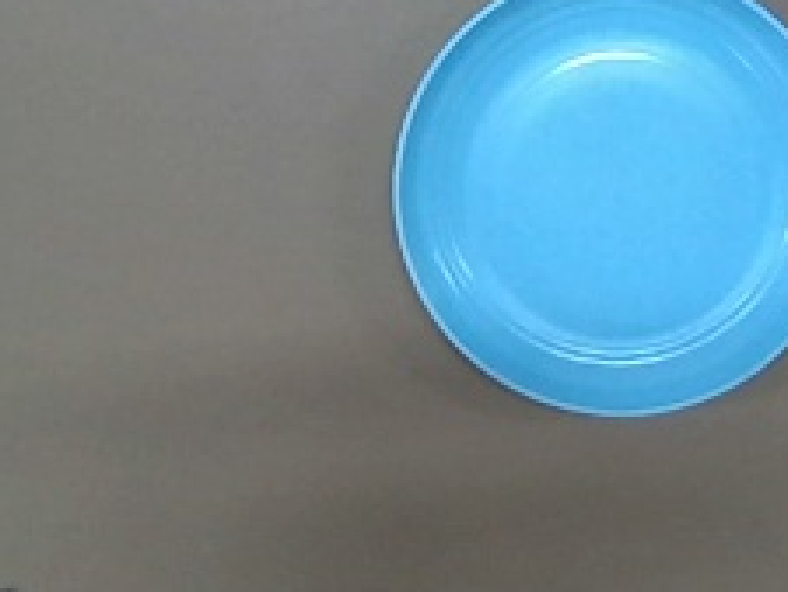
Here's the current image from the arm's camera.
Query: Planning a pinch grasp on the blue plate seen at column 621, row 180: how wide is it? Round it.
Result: around 0.20 m
